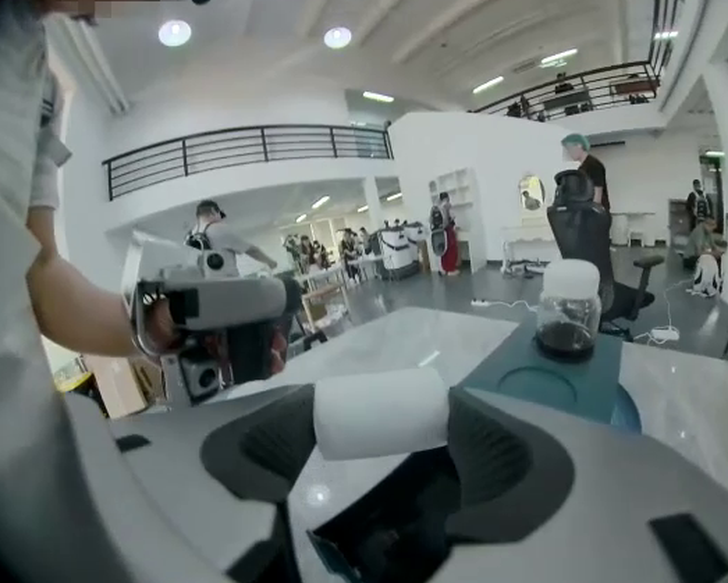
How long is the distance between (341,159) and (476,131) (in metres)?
2.690

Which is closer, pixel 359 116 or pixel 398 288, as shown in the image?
pixel 398 288

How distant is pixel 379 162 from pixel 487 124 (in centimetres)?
249.3

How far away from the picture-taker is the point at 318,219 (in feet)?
20.085

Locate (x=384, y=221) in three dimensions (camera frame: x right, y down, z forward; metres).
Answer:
(0.472, -1.633, 4.732)

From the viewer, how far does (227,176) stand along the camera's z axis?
3.042 meters

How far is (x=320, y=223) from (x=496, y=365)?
651.3 centimetres

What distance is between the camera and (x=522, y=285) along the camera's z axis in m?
2.342

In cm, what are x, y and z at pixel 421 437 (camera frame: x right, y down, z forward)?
(2.4, 6.7, 8.2)

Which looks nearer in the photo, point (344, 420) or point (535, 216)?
point (344, 420)

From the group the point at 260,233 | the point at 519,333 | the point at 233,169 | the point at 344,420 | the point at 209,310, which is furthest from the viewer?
the point at 260,233

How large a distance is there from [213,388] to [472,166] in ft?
13.993

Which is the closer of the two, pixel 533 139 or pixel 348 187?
pixel 533 139

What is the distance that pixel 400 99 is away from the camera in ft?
14.836

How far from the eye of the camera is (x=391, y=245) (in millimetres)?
3896

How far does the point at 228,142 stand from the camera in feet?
9.777

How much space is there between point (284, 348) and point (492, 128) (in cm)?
423.1

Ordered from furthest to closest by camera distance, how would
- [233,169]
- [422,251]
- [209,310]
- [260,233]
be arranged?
[260,233]
[422,251]
[233,169]
[209,310]

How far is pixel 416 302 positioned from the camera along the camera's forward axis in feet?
9.375

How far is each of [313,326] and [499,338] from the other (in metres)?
1.444

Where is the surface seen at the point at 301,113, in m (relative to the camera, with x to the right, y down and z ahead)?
(-1.390, -3.661, 3.500)

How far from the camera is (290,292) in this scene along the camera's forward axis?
14.3 cm

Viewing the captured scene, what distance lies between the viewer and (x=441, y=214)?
3.661 meters
